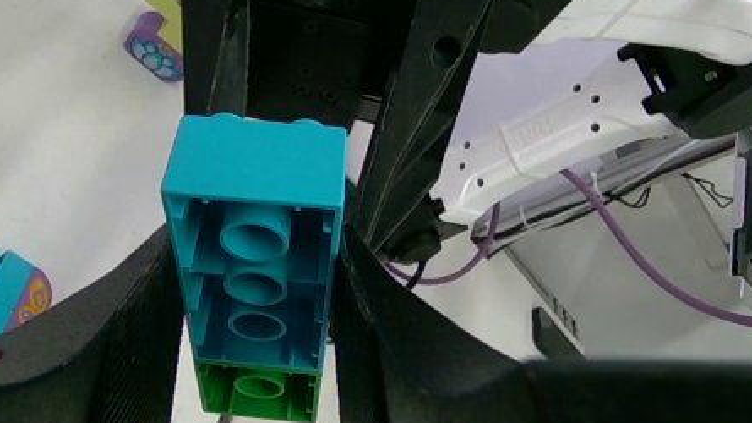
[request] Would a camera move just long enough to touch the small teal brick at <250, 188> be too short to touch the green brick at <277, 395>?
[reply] Yes.
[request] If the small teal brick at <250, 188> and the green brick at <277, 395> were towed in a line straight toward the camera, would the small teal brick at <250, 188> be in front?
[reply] Yes.
